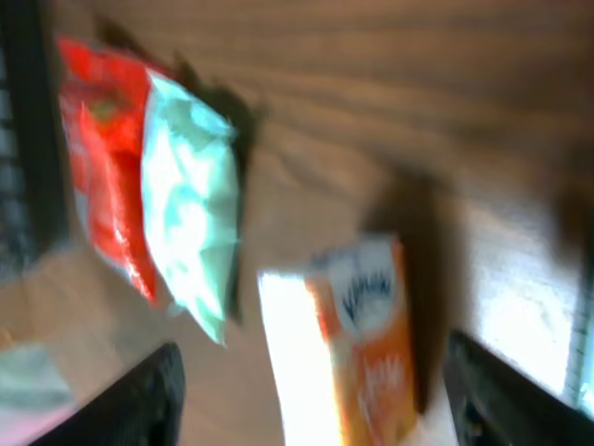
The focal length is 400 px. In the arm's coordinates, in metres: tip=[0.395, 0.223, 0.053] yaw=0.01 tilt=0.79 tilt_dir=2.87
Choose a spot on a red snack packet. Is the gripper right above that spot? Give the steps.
Red snack packet: pixel (104, 92)
Where the gripper would land: (430, 293)
Offset right in the picture ~ -0.209 m
Offset up in the picture ~ 0.076 m
Picture right, in the arm's axes = (cos(yaw), sin(yaw)) = (cos(0.01), sin(0.01)) = (1.000, 0.010)
Picture up, in the arm's axes = (-sin(yaw), cos(yaw)) = (-0.010, 1.000)
Move = offset right * picture right + offset up * picture up = -0.209 * (1.000, 0.010) + 0.076 * (-0.010, 1.000) = (-0.210, 0.074) m
Goal = tip + move = (0.395, 0.223) + (-0.210, 0.074) = (0.185, 0.297) m
Distance to move = sqrt((-0.210)**2 + 0.074**2) = 0.223 m
Lined up (within 0.02 m)? 0.223 >= 0.02, so no
